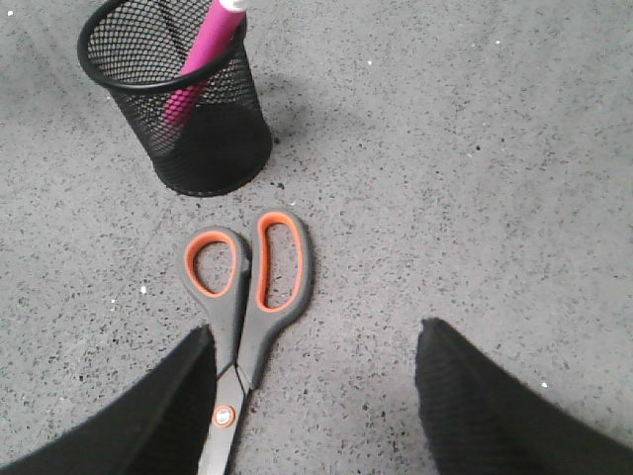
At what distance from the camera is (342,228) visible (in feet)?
0.967

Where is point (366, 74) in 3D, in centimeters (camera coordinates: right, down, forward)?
(3.5, -11.4, 36.3)

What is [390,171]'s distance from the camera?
313 millimetres

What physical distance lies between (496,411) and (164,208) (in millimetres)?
275

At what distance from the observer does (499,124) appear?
12.78 inches

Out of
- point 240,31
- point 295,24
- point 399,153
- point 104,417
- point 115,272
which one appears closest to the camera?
point 104,417

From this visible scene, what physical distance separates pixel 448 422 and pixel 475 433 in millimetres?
14

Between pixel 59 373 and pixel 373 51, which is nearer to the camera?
pixel 59 373

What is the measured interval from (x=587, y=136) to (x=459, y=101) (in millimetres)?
84

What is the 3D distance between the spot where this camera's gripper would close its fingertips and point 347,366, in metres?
0.140

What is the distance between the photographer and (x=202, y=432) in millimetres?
99

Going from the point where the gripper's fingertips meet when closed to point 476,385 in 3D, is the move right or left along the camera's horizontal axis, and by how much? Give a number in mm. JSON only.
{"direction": "right", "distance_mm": 26}

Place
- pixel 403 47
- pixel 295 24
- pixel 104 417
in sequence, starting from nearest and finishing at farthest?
1. pixel 104 417
2. pixel 403 47
3. pixel 295 24

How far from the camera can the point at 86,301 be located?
0.285 meters

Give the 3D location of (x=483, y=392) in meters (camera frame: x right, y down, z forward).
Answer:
(0.027, 0.027, 0.081)

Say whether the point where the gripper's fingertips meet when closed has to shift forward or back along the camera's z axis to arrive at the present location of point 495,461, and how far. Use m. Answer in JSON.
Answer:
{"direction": "back", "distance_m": 0.045}

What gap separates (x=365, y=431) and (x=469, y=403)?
0.539ft

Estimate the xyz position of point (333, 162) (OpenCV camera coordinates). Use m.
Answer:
(0.009, -0.043, 0.322)

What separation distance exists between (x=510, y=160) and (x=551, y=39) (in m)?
0.123

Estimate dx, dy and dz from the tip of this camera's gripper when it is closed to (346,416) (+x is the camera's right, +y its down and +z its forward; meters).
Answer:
(0.012, 0.060, 0.121)

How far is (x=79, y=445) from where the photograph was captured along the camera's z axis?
68 millimetres

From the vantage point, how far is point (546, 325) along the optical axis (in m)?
0.251

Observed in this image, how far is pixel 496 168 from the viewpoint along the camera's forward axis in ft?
1.003

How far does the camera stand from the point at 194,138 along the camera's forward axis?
27.3cm

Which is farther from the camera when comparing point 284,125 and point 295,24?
point 295,24

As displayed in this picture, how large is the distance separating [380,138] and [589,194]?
13.2 cm

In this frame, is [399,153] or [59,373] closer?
[59,373]
